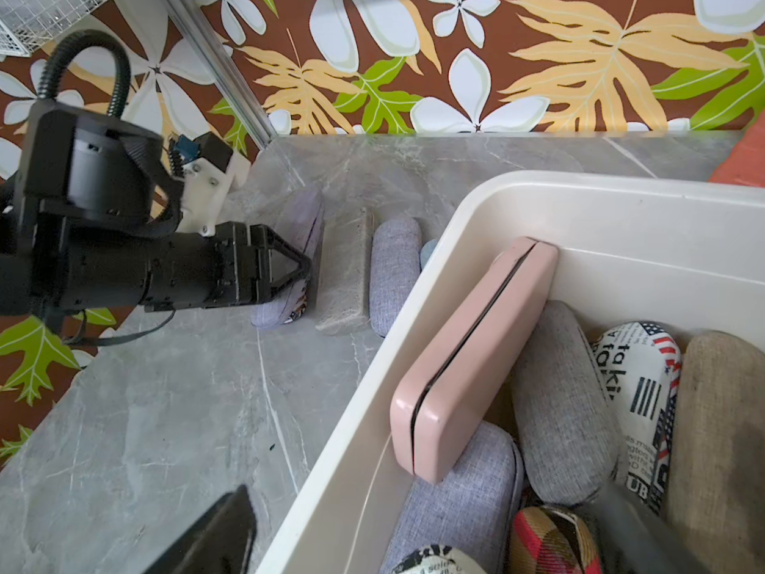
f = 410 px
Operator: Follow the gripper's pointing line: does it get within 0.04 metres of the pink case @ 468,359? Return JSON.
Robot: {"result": false}
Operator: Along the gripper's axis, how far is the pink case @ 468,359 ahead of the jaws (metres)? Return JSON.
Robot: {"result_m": 0.114}
